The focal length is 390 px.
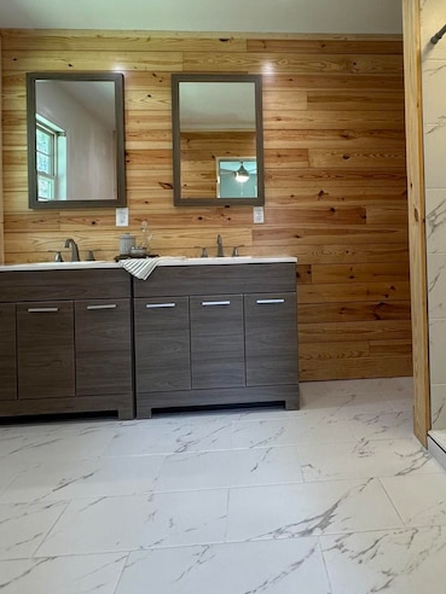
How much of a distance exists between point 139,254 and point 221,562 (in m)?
1.82

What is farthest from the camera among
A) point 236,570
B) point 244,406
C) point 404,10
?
point 244,406

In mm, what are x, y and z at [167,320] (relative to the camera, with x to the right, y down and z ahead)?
(-298, 107, 2398)

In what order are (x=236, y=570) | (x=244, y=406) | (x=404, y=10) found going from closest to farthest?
1. (x=236, y=570)
2. (x=404, y=10)
3. (x=244, y=406)

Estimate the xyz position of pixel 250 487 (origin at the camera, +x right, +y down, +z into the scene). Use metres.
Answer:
(0.14, 0.75, 1.74)

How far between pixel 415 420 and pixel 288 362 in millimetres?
755

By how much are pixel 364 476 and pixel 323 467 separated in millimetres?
180

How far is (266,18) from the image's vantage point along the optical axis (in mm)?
2364

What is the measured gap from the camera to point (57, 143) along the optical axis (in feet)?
9.17

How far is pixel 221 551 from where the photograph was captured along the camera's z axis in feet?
4.66

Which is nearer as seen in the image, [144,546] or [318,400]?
[144,546]

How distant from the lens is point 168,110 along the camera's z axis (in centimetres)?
271

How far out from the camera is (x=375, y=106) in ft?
8.48

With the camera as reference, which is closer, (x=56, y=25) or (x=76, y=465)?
(x=76, y=465)

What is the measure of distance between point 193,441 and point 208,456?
188 mm

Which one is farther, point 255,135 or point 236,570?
point 255,135

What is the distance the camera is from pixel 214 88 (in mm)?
2649

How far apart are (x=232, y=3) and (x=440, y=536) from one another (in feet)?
9.39

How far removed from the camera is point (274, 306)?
7.79 feet

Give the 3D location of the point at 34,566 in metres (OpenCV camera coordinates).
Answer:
(-0.56, 0.81, 1.46)

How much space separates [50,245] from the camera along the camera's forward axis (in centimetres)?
290

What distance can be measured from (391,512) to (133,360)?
1534 mm

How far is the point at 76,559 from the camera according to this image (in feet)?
4.81
